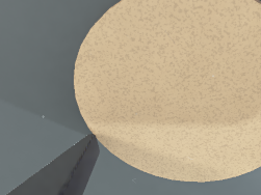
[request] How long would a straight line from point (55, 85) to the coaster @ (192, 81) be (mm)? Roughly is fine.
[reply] 53 millimetres
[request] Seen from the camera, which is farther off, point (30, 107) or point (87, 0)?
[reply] point (30, 107)
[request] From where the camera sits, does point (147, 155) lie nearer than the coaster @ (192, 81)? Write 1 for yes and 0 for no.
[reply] 0
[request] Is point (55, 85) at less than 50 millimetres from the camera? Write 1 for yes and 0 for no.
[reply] 0
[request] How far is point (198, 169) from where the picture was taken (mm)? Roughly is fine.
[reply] 123 millimetres
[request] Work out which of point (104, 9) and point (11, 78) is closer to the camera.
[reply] point (104, 9)
